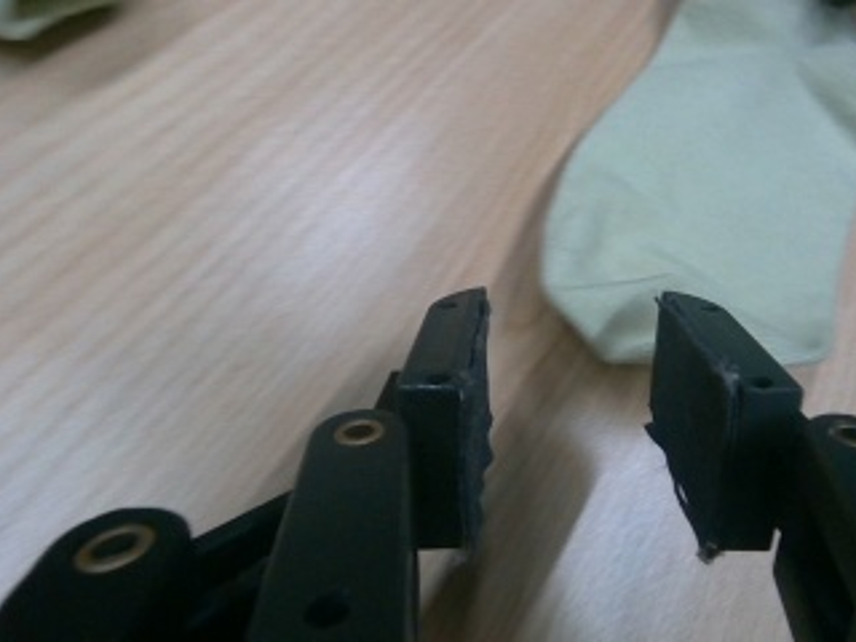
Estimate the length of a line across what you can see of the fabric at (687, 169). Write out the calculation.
Actual span ≈ 7.7 cm
Edge pixels: (596, 128), (844, 240)
Apparent span = sqrt((844 - 596)^2 + (240 - 128)^2) = 272 px
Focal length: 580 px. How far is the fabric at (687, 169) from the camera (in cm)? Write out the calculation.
Depth = focal length * actual span / apparent span = 580 * 7.7 / 272 = 16.4 cm
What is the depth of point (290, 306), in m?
0.118
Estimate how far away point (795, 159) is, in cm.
17.1
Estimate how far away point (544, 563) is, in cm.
10.6
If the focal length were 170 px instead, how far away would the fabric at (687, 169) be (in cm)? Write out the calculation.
Depth = focal length * actual span / apparent span = 170 * 7.7 / 272 = 4.8 cm
